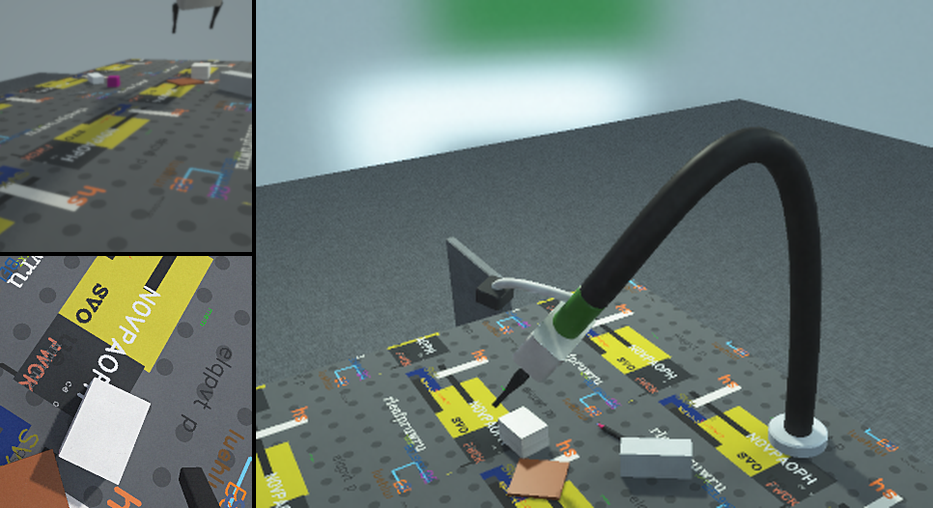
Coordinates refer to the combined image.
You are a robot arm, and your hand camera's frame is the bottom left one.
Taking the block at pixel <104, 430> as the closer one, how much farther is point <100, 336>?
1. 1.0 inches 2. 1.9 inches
2
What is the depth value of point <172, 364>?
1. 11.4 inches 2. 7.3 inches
1
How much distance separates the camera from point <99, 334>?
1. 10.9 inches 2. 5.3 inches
1
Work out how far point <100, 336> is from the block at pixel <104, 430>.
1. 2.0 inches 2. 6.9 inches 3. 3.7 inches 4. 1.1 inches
3
